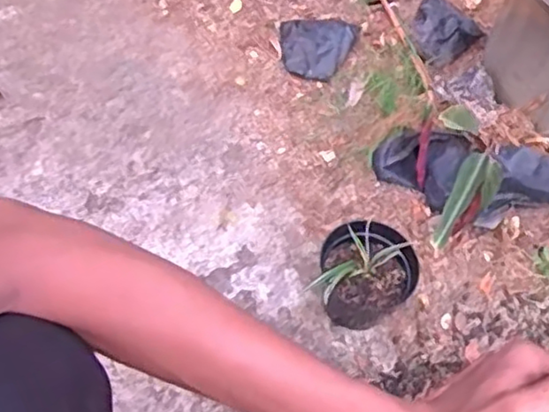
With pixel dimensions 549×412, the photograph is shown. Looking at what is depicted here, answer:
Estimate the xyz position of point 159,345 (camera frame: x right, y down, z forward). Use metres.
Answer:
(-0.059, 0.073, 0.363)

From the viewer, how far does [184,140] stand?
1.081 m

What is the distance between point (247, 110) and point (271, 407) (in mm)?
820

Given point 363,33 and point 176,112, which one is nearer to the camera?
point 176,112

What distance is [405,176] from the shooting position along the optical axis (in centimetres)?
100.3

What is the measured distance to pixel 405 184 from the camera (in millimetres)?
1005

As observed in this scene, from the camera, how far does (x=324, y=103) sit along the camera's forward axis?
115.2 centimetres

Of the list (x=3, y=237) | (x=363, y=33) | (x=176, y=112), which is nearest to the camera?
(x=3, y=237)

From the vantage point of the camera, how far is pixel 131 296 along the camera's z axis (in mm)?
361

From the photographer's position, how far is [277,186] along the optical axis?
3.382ft

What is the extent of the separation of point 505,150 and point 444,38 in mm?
376

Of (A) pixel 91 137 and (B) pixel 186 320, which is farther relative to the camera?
(A) pixel 91 137

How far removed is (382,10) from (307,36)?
0.258 metres

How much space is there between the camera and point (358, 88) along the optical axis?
1173mm

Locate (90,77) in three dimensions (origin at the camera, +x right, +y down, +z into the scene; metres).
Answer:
(-0.323, -0.232, 1.182)

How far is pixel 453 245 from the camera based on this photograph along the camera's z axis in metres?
0.958

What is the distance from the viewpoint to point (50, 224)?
368mm

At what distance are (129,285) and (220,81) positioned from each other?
2.835 feet

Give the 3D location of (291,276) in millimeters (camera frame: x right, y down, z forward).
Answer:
(26, 98, 933)

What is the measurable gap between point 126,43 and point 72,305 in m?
0.987

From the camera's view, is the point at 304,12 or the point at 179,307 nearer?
the point at 179,307

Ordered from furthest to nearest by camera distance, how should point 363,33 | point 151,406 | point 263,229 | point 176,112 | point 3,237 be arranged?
1. point 363,33
2. point 176,112
3. point 263,229
4. point 151,406
5. point 3,237
